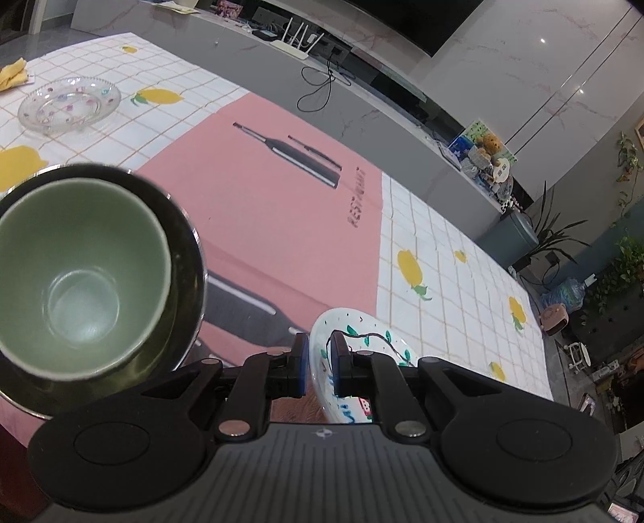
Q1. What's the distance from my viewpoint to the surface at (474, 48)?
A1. ~1104 mm.

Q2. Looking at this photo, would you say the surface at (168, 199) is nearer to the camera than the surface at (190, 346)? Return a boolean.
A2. False

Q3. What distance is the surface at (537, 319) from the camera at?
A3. ~1780 mm.

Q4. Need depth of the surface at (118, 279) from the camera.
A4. ~132 mm.

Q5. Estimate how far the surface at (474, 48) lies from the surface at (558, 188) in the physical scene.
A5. ~1060 mm.

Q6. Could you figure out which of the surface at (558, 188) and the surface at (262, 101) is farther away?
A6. The surface at (558, 188).

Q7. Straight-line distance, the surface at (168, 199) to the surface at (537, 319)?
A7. ~2370 mm.

